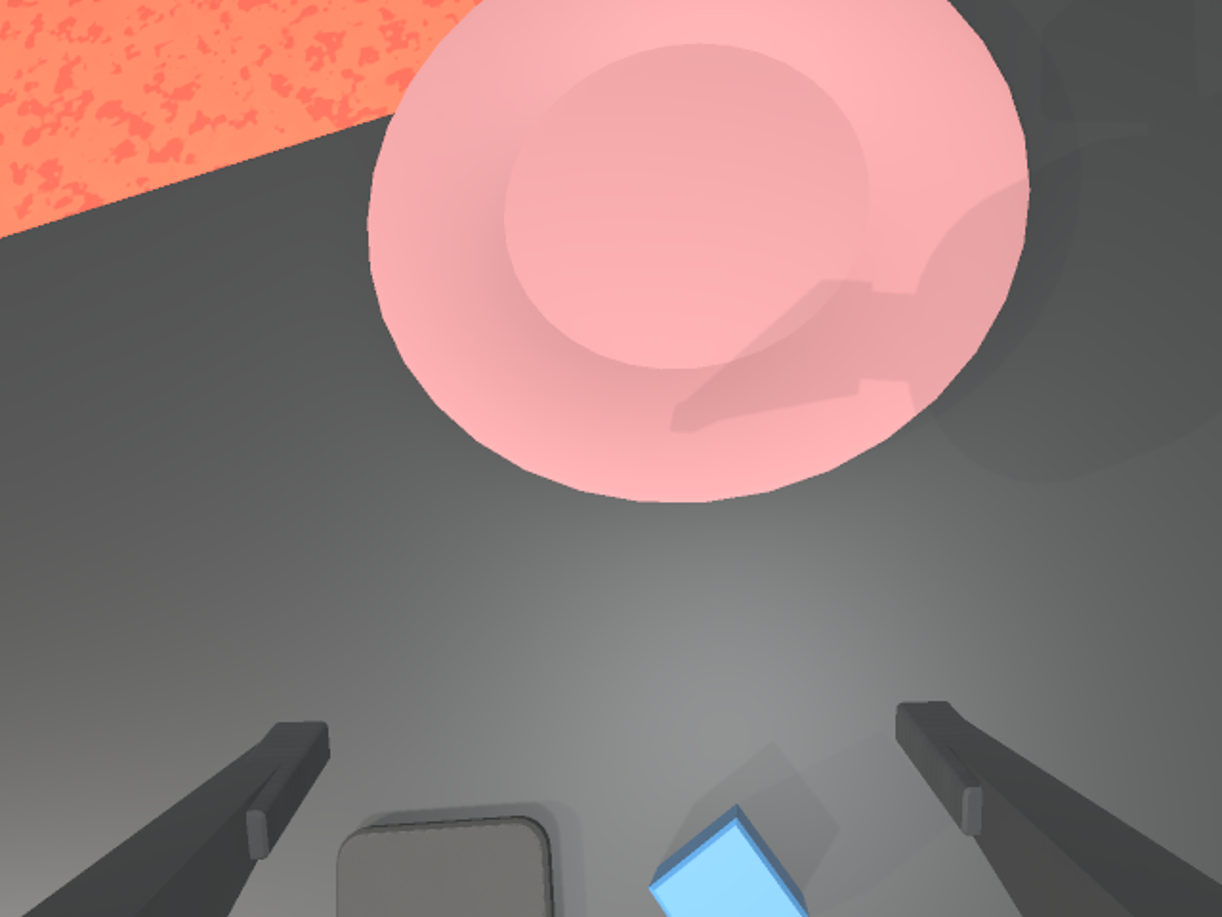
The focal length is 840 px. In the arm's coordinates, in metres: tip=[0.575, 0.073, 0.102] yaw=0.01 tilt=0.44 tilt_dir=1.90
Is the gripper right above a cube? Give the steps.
Cube: at (726, 875)
Going straight down, the gripper lands at: (677, 706)
Error right in the image ~ 0.014 m
Error up in the image ~ -0.044 m
Image right, in the arm's axes = (cos(yaw), sin(yaw)) = (cos(0.01), sin(0.01)) = (1.000, 0.010)
Image up, in the arm's axes = (-sin(yaw), cos(yaw)) = (-0.010, 1.000)
Move = error right * image right + error up * image up = 0.014 * (1.000, 0.010) + (-0.044) * (-0.010, 1.000) = (0.014, -0.044) m
New position = tip + move = (0.575, 0.073) + (0.014, -0.044) = (0.589, 0.029) m
Distance to move = sqrt(0.014**2 + (-0.044)**2) = 0.046 m
Lined up (within 0.02 m)? 0.046 >= 0.02, so no
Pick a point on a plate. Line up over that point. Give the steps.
Plate: at (695, 232)
Going straight down, the gripper lands at: (677, 706)
Error right in the image ~ 0.017 m
Error up in the image ~ 0.171 m
Image right, in the arm's axes = (cos(yaw), sin(yaw)) = (cos(0.01), sin(0.01)) = (1.000, 0.010)
Image up, in the arm's axes = (-sin(yaw), cos(yaw)) = (-0.010, 1.000)
Move = error right * image right + error up * image up = 0.017 * (1.000, 0.010) + 0.171 * (-0.010, 1.000) = (0.015, 0.171) m
New position = tip + move = (0.575, 0.073) + (0.015, 0.171) = (0.590, 0.244) m
Distance to move = sqrt(0.015**2 + 0.171**2) = 0.172 m
Lined up before the move (within 0.02 m)? 0.172 >= 0.02, so no
